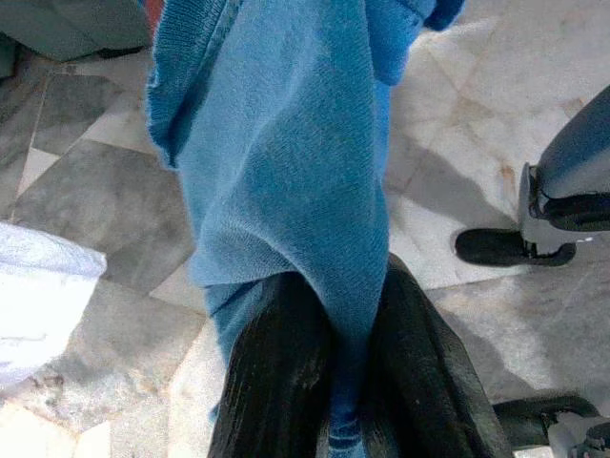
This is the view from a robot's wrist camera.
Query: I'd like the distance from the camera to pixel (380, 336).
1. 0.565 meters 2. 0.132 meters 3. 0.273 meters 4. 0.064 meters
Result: 4
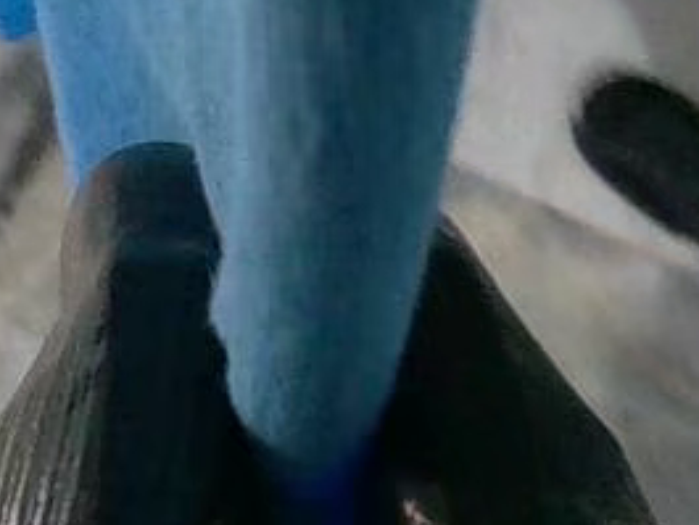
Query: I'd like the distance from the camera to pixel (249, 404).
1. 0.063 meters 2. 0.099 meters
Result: 1
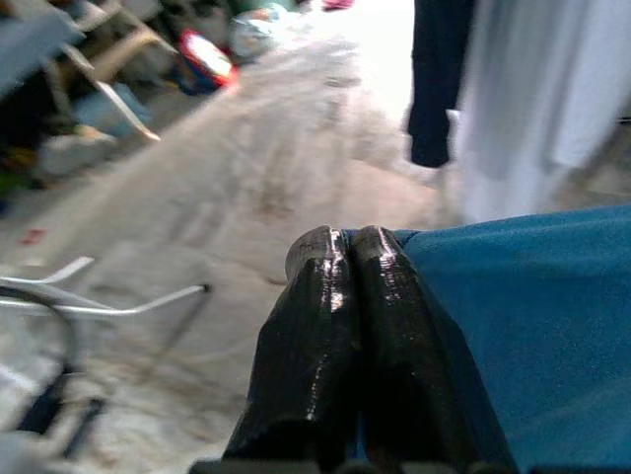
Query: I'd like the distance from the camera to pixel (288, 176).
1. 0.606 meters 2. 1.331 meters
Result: 2
